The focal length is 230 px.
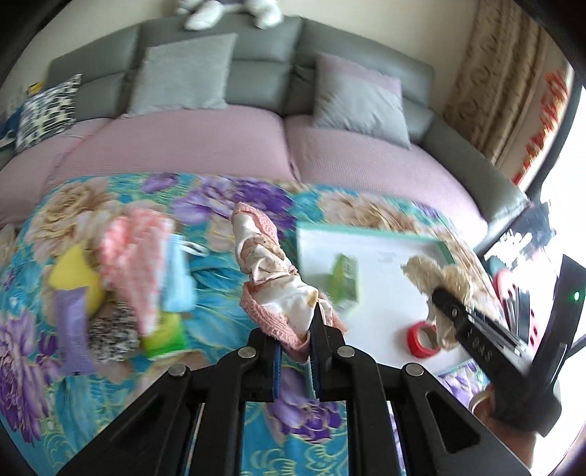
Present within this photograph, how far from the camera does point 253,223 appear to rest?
10.4 centimetres

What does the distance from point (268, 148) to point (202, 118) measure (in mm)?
260

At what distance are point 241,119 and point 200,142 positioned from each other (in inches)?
8.66

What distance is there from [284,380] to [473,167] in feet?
3.50

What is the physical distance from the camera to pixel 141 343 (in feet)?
0.62

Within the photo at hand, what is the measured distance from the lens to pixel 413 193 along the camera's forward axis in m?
0.54

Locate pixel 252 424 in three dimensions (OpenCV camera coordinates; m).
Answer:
(-0.039, 0.171, 0.173)

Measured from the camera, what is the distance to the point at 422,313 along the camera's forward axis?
290mm

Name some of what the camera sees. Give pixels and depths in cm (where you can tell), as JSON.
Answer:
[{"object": "white tray", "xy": [381, 271], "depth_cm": 32.4}, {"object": "yellow sponge", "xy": [73, 273]}, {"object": "red tape ring", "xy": [421, 338]}, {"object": "grey sofa", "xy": [256, 84], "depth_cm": 71.4}, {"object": "cream lace cloth", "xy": [435, 278]}, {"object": "green tissue pack", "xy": [164, 335], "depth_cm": 18.9}]

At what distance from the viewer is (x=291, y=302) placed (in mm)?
95

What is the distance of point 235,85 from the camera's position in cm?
68.5

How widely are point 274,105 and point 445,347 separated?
0.97m

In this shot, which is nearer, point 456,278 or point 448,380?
point 456,278

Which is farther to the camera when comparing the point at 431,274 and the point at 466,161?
the point at 466,161

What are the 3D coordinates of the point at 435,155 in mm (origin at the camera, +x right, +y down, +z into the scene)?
(698, -470, 858)

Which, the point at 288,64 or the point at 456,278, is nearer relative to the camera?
the point at 456,278

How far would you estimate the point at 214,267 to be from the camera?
27.7 centimetres

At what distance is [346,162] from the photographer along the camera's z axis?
549 millimetres
